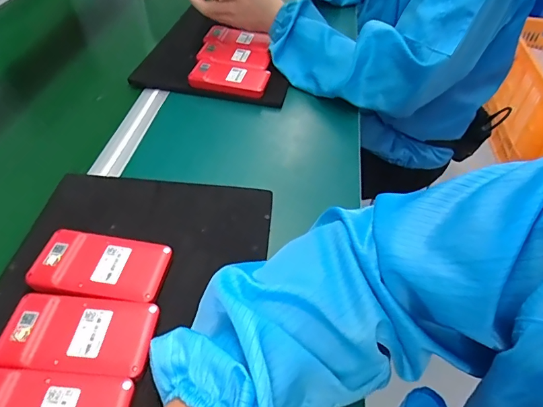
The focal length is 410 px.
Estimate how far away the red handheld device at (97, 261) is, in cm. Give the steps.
Edges: (36, 258), (165, 274)
True size: about 12.4 cm
Size in the image = sqrt((165 - 36)^2 + (274 - 258)^2) = 130 px
Distance = focal length * true size / size in the image = 410 * 12.4 / 130 = 39.1 cm
